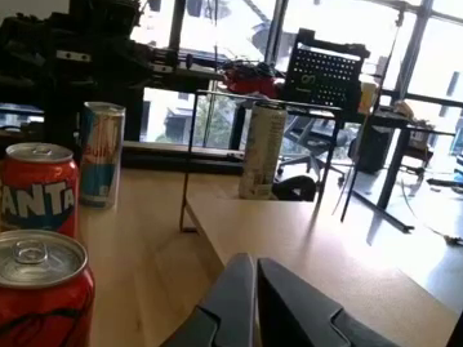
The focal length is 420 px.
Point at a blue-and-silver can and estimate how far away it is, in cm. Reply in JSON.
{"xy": [103, 115], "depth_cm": 52.2}
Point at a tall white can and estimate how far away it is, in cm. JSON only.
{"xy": [266, 128], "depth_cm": 65.5}
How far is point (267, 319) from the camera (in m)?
0.09
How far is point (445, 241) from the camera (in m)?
3.10
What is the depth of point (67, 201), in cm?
36.5
